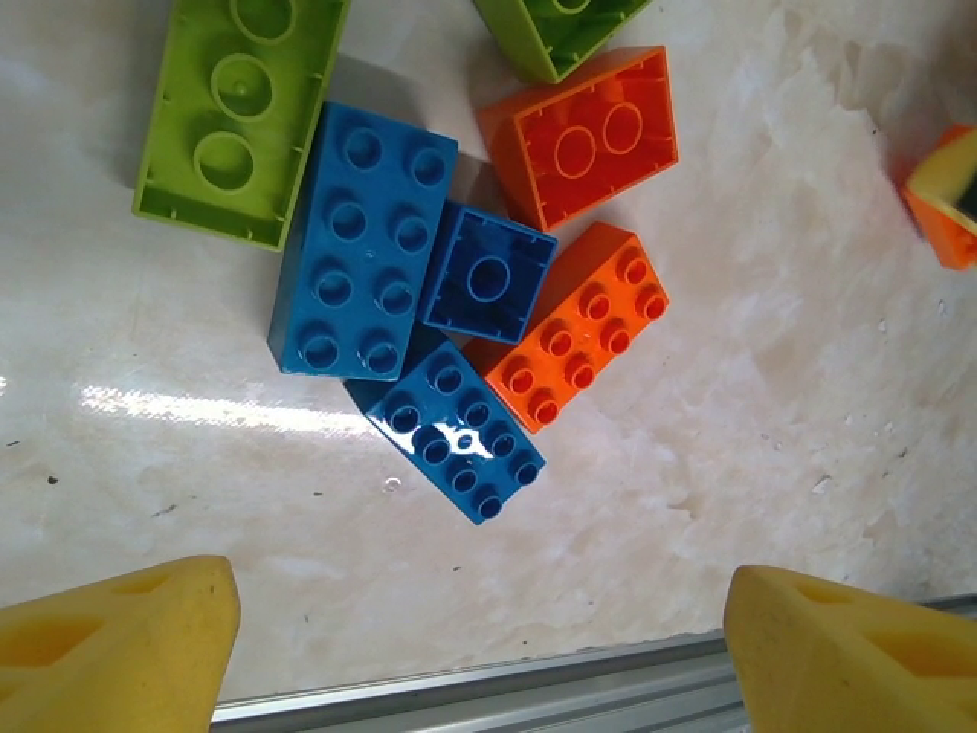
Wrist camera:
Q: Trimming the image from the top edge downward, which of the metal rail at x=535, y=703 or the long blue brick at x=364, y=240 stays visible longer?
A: the metal rail
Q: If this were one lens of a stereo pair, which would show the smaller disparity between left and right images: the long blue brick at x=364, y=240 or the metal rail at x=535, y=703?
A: the metal rail
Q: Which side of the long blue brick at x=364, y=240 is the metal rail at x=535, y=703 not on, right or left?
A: left
